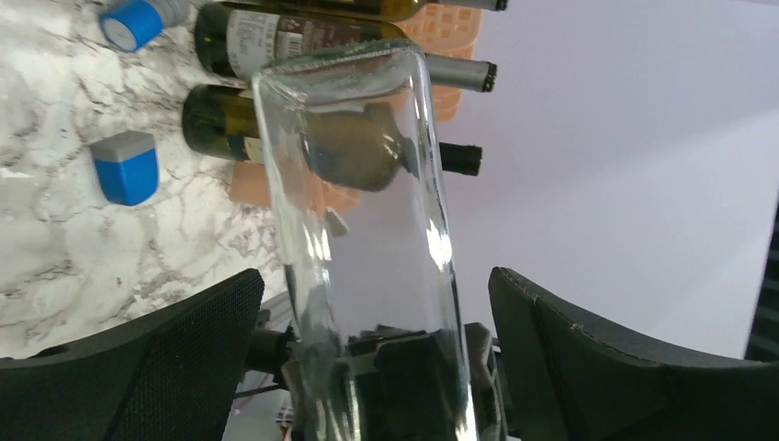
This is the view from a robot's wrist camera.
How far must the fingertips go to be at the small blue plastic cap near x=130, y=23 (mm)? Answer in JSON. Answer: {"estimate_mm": 271}
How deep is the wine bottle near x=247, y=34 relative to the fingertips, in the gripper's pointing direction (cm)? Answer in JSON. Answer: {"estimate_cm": 29.3}
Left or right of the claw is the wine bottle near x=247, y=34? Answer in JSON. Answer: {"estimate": "left"}
